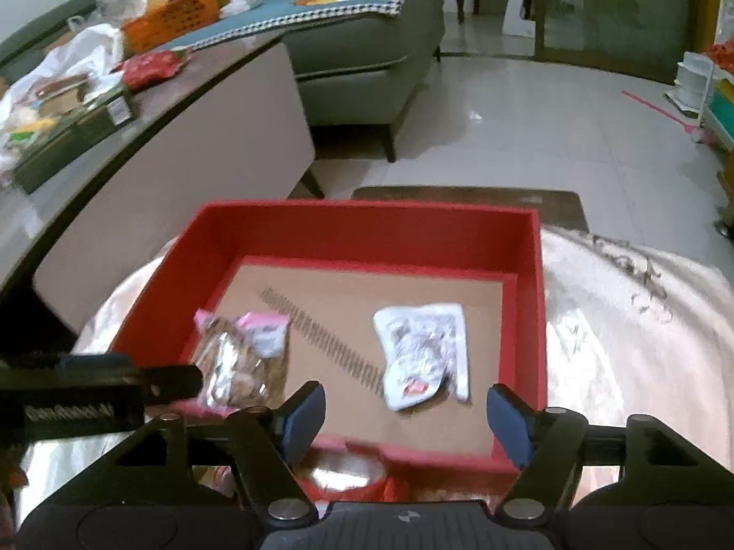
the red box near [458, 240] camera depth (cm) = 30.7
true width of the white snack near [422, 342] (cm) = 5.6
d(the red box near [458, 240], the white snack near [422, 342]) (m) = 0.088
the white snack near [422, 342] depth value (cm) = 27.2
